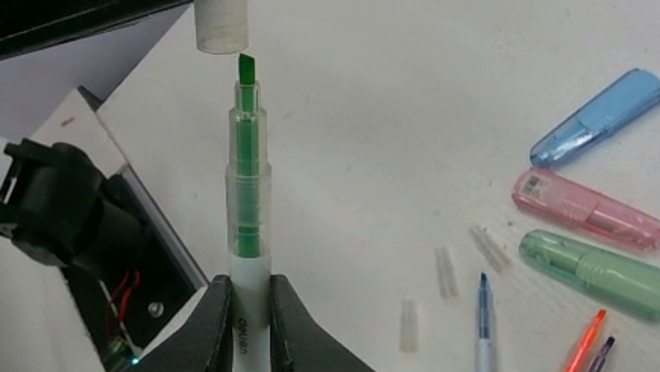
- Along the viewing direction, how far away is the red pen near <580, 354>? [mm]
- It's about 322 mm away.
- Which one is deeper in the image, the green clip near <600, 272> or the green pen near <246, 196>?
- Looks like the green clip.
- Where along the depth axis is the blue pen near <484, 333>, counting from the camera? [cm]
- Depth: 35.6 cm.
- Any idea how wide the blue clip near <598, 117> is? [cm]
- 2.5 cm wide.
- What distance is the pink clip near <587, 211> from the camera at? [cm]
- Estimated at 34.7 cm.
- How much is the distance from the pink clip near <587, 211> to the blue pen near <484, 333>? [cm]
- Estimated: 9.3 cm.
